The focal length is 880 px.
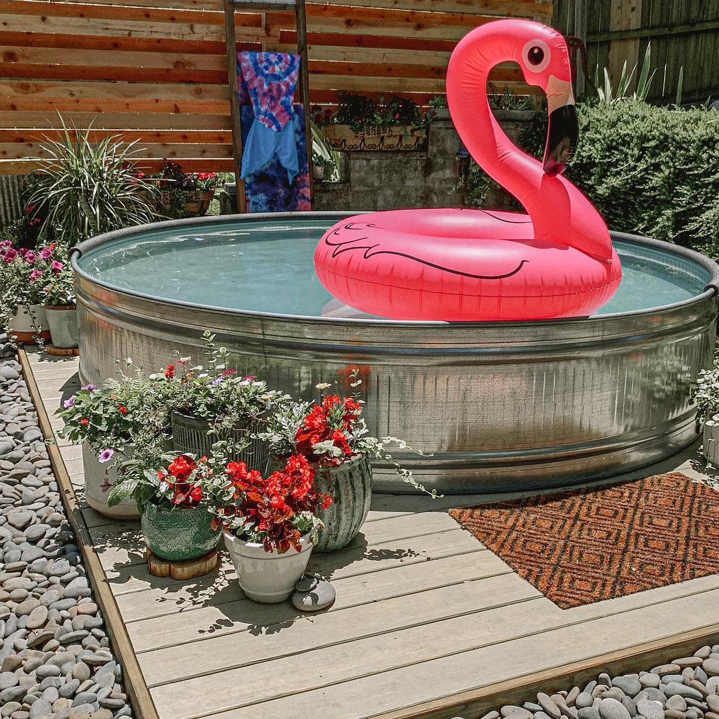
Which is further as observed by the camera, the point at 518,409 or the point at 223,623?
the point at 518,409

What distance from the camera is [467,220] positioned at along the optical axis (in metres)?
4.58

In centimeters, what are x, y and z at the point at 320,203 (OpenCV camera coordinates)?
(-38, -151, 854)

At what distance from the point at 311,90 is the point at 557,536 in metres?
6.57

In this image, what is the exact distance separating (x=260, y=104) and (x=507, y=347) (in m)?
5.40

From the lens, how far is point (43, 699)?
2.56 m

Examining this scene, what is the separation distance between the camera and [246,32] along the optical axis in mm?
8358

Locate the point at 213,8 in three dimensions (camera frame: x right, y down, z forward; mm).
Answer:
(-1340, -3226, 8109)

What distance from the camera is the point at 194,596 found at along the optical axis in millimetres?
2976

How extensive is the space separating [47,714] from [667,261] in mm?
4486

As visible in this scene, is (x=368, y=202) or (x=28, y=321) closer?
(x=28, y=321)

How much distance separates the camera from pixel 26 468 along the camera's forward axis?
4117mm

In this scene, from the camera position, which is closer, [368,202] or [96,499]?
[96,499]

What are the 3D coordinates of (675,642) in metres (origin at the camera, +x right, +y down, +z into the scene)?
(0.97, 0.87, 2.69)

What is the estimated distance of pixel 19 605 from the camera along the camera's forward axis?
3045mm

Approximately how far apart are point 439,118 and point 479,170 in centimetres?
63

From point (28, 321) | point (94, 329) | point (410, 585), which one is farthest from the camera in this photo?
point (28, 321)

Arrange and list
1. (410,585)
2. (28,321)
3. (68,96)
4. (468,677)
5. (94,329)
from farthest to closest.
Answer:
(68,96) → (28,321) → (94,329) → (410,585) → (468,677)

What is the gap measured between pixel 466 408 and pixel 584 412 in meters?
0.54

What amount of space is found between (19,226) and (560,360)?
493cm

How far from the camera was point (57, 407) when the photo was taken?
190 inches

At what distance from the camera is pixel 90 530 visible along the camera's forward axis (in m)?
3.45

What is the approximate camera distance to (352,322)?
3.55 metres
